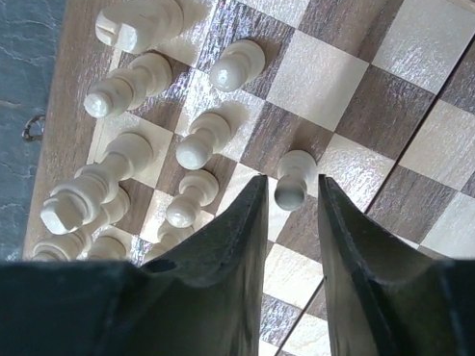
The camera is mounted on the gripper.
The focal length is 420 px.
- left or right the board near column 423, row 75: Right.
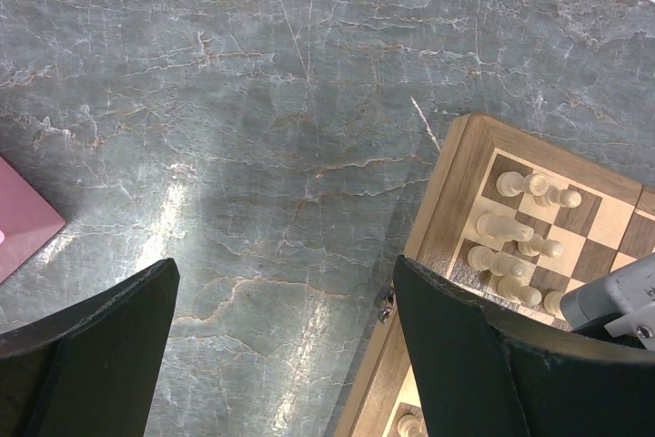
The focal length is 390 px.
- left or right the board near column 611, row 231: Right.
